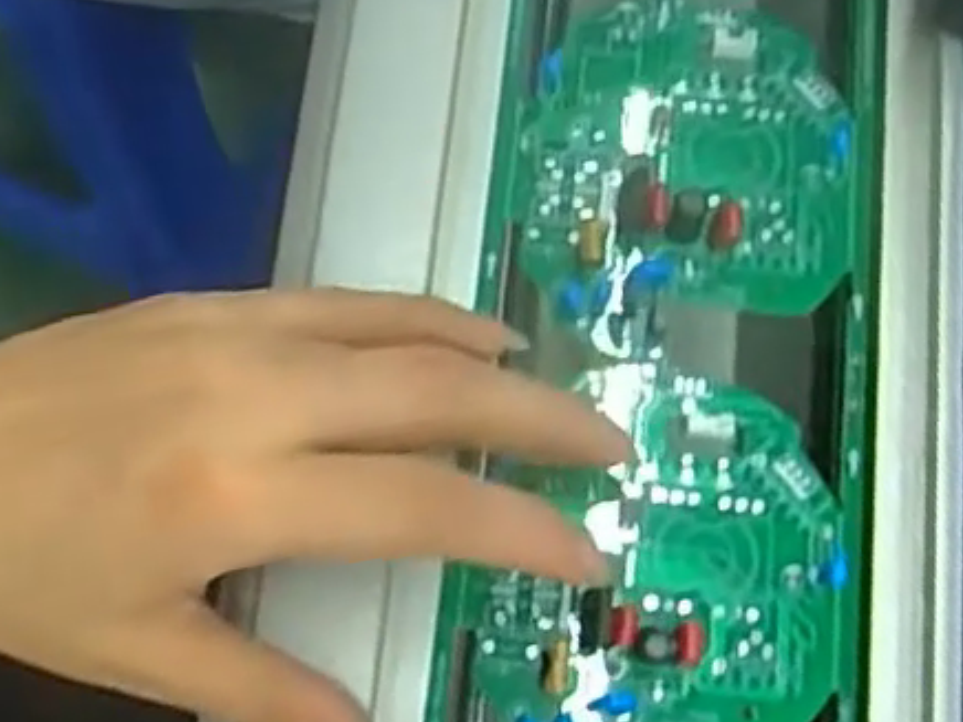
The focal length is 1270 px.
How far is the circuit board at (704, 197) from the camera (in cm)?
31.6
